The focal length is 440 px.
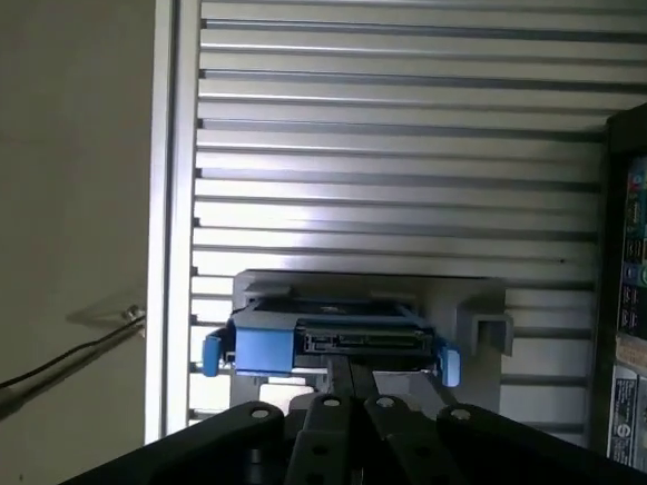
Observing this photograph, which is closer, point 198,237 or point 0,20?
point 198,237

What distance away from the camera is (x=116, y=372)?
1.179m

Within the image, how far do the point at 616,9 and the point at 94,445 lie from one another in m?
1.411

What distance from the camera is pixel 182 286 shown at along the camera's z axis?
1.193ft

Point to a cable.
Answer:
[41, 369]

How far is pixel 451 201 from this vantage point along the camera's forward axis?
0.363m

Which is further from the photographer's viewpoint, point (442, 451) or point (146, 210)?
point (146, 210)

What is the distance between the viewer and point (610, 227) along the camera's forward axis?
1.180 ft

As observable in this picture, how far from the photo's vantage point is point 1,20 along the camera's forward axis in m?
1.182

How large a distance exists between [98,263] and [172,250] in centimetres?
94.2

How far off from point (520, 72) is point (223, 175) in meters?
0.259

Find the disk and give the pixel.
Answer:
[325,339]

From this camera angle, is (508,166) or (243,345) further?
(508,166)

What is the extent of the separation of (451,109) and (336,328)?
9.28 inches

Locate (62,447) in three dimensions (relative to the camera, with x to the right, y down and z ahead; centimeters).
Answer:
(-71.7, 56.5, 118.4)

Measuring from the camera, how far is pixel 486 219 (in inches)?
14.30

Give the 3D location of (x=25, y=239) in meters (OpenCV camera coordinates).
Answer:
(-0.819, -0.008, 1.180)

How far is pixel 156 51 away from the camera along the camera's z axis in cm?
36.7

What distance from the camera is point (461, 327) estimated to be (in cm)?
34.4
